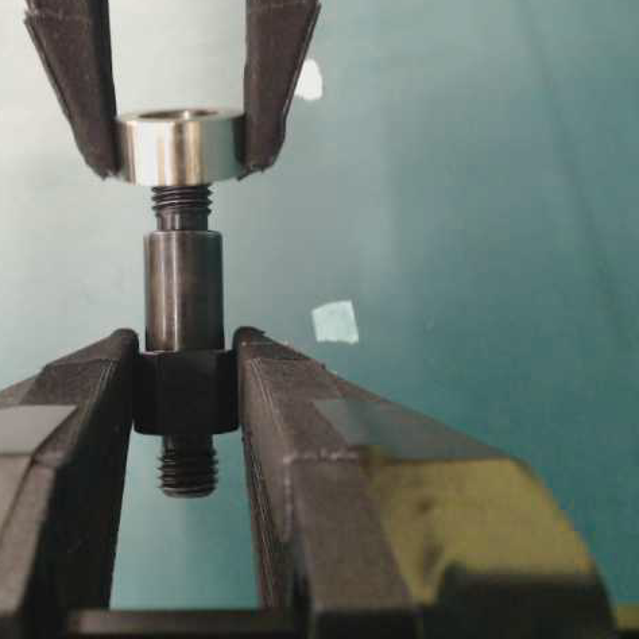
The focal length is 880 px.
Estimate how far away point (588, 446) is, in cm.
22.6
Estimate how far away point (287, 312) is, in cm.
25.3
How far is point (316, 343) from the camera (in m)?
0.248
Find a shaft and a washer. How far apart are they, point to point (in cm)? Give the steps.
Shaft: at (184, 281), depth: about 15.6 cm
Washer: at (178, 146), depth: about 15.0 cm
Offset in the image plane: about 2.3 cm
Depth offset = 15.6 - 15.0 = 0.6 cm
Total distance = sqrt(offset in the image plane^2 + depth offset^2) = sqrt(2.3^2 + 0.6^2) = 2.4 cm
